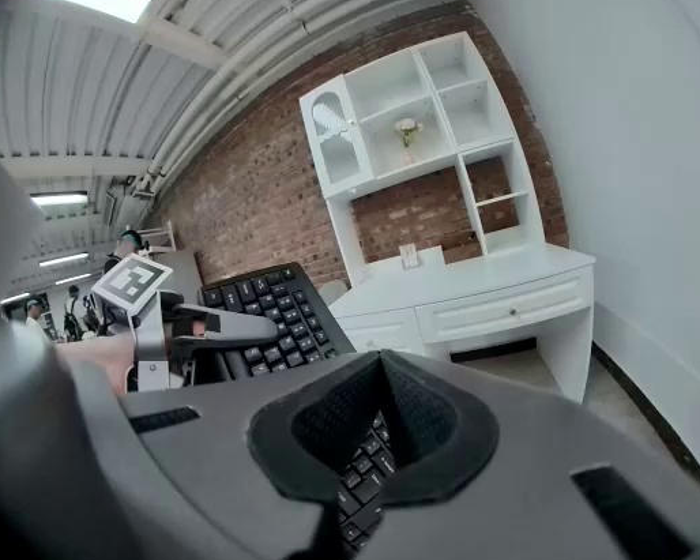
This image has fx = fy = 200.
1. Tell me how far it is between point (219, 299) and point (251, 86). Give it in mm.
2094
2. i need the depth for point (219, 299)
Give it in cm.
23.1
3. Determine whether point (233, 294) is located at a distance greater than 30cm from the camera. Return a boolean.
false
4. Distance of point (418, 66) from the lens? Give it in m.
0.711
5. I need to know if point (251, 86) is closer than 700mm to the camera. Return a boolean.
false
